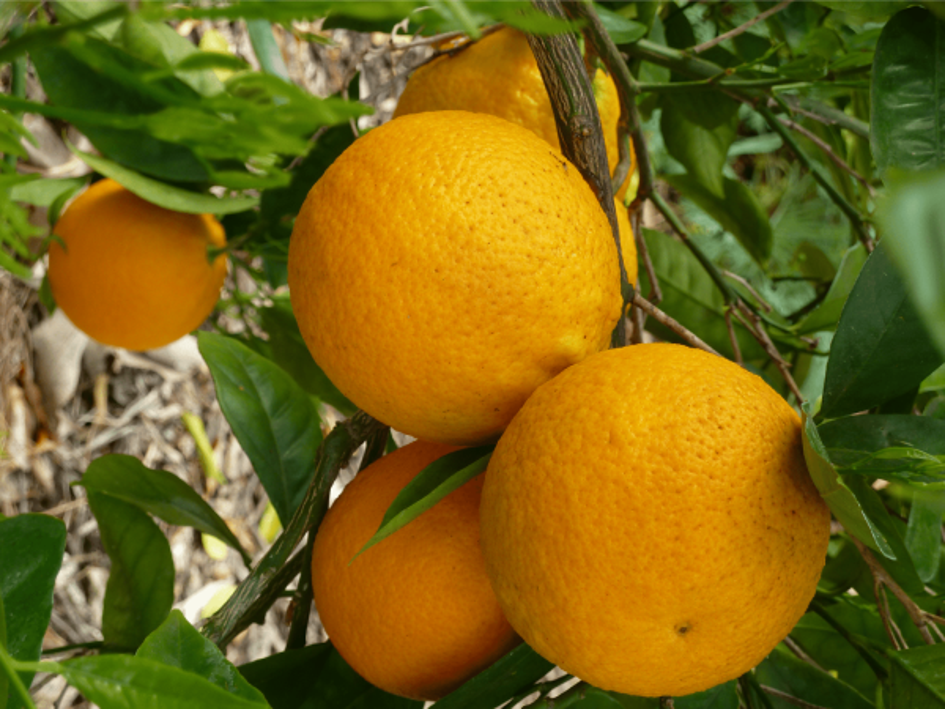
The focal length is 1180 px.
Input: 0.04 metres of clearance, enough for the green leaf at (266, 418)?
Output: Yep.
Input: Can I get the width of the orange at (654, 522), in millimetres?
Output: Close to 71 millimetres.
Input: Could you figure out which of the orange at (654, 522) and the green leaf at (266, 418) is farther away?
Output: The green leaf is farther.
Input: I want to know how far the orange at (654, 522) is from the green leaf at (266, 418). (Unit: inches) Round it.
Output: It comes to 6 inches.
